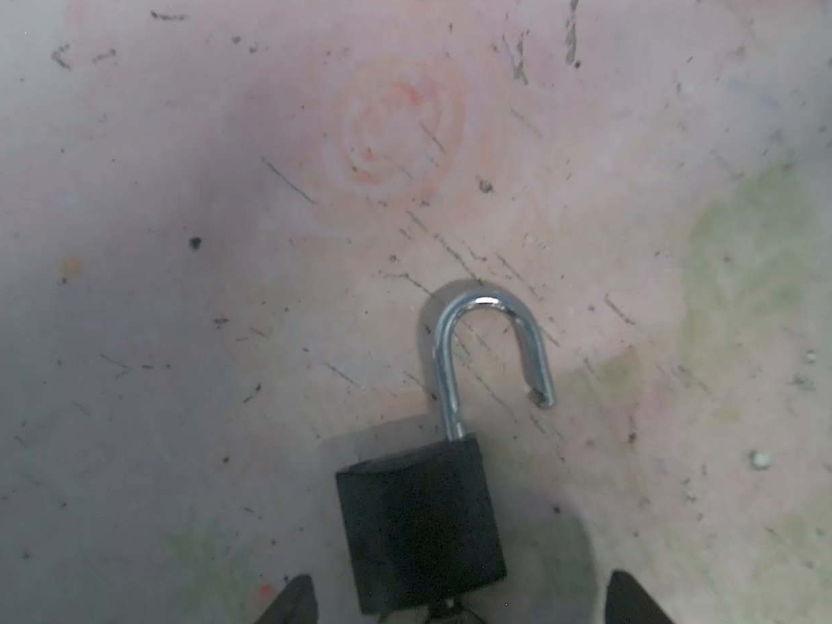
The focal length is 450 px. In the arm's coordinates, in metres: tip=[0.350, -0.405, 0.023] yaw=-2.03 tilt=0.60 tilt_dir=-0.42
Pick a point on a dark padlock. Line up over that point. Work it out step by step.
Dark padlock: pixel (413, 499)
Spot straight below the gripper: (452, 596)
Gap right in the picture ≈ -0.008 m
Gap up in the picture ≈ 0.018 m
Picture right, in the arm's axes = (cos(yaw), sin(yaw)) = (cos(-2.03), sin(-2.03)) = (-0.443, -0.896)
Picture up, in the arm's axes = (-sin(yaw), cos(yaw)) = (0.896, -0.443)
Move = gap right * picture right + gap up * picture up = -0.008 * (-0.443, -0.896) + 0.018 * (0.896, -0.443) = (0.020, -0.001) m
Goal = tip + move = (0.350, -0.405) + (0.020, -0.001) = (0.370, -0.406) m
Length of the move = sqrt(0.020^2 + (-0.001)^2) = 0.02002 m
Lined up before moving (within 0.02 m)? 0.02002 >= 0.02, so no
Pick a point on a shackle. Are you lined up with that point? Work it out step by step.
Shackle: pixel (481, 298)
Spot straight below the gripper: (452, 596)
Gap right in the picture ≈ 0.007 m
Gap up in the picture ≈ 0.059 m
Picture right, in the arm's axes = (cos(yaw), sin(yaw)) = (cos(-2.03), sin(-2.03)) = (-0.443, -0.896)
Picture up, in the arm's axes = (-sin(yaw), cos(yaw)) = (0.896, -0.443)
Move = gap right * picture right + gap up * picture up = 0.007 * (-0.443, -0.896) + 0.059 * (0.896, -0.443) = (0.050, -0.032) m
Goal = tip + move = (0.350, -0.405) + (0.050, -0.032) = (0.400, -0.437) m
Length of the move = sqrt(0.050^2 + (-0.032)^2) = 0.059 m
Lined up (within 0.02 m)? 0.059 >= 0.02, so no
